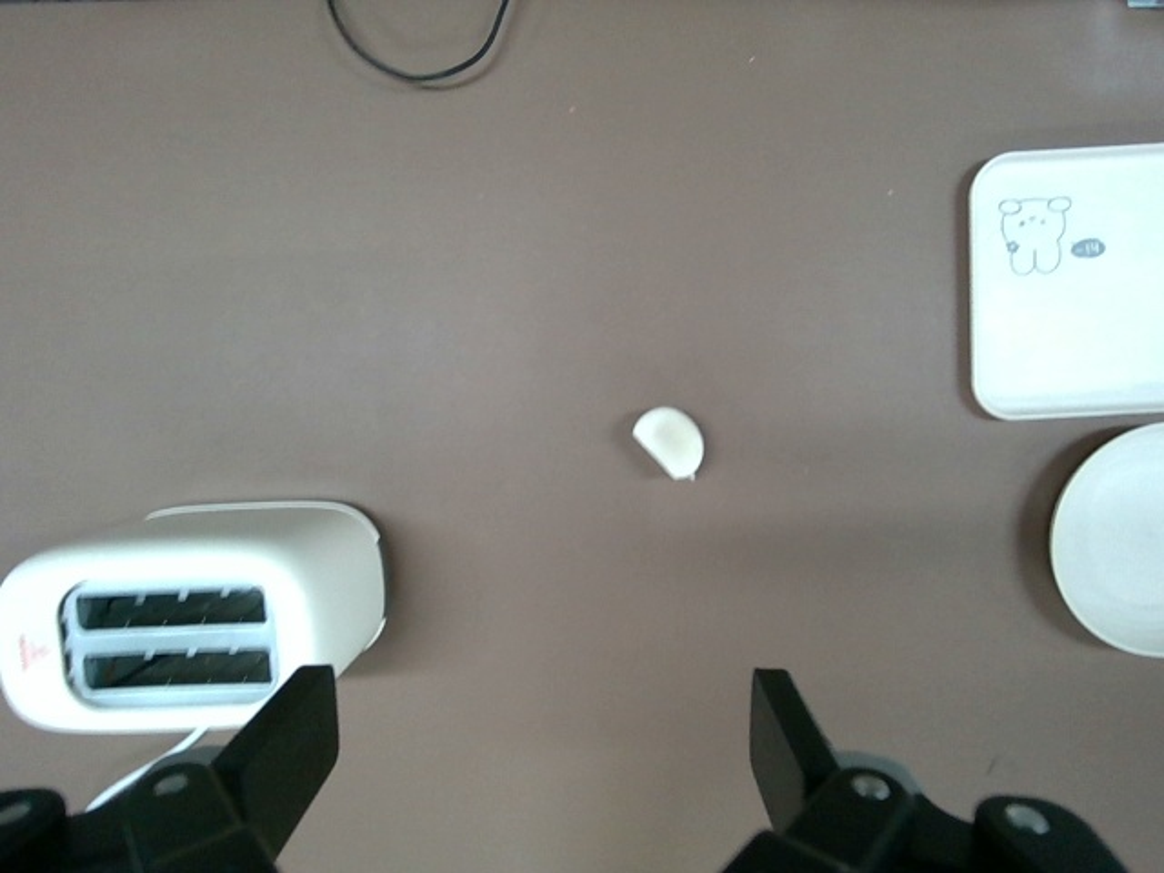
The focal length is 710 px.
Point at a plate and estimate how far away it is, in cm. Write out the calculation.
Pixel: (1110, 513)
Endpoints: (1107, 444), (1107, 641)
Span in pixels = 641 − 444 = 197 px
Actual span ≈ 16.9 cm
Depth = focal length × actual span ÷ span in pixels = 710 × 16.9 ÷ 197 = 60.9 cm
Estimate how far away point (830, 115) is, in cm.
58.6
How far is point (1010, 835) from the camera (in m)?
0.09
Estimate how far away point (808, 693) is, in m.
0.62
